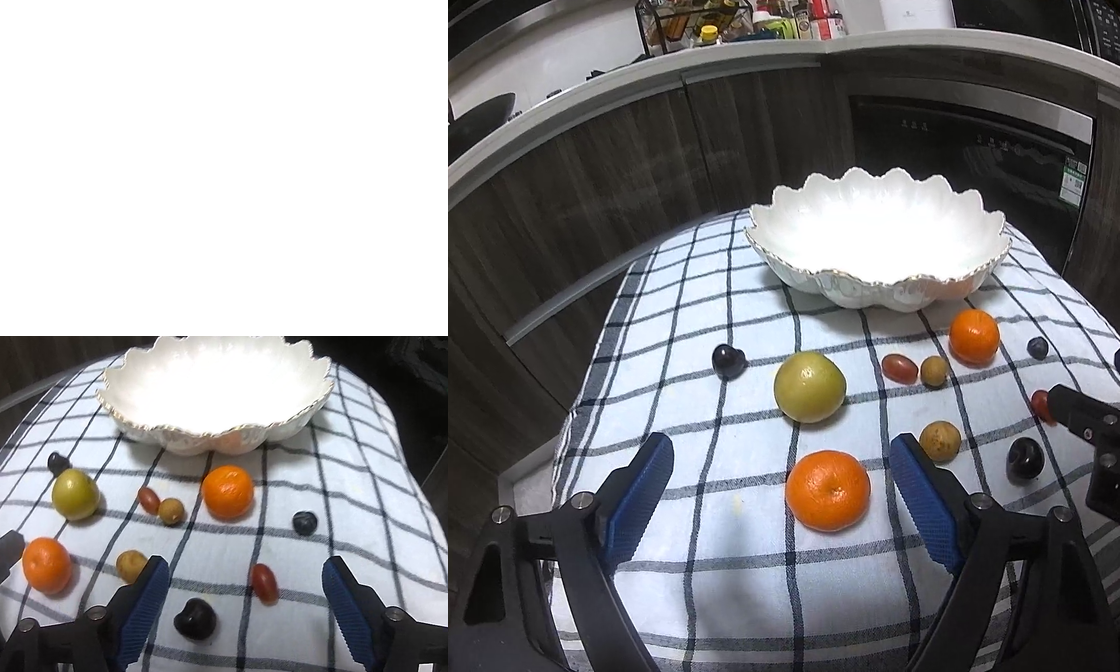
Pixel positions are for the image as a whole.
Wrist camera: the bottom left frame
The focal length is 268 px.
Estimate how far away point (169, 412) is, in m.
0.33
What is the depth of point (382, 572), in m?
0.19
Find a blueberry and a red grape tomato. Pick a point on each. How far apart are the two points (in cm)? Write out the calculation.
Blueberry: at (305, 522), depth: about 21.7 cm
Red grape tomato: at (264, 582), depth: about 18.0 cm
Gap in the image plane: about 5.2 cm
Depth gap = 21.7 - 18.0 = 3.7 cm
Total distance = sqrt(gap in the image plane^2 + depth gap^2) = sqrt(5.2^2 + 3.7^2) = 6.4 cm
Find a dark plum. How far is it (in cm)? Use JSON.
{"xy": [195, 619], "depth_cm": 15.4}
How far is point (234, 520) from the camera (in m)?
0.23
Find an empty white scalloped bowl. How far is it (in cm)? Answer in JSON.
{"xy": [214, 383], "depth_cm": 37.8}
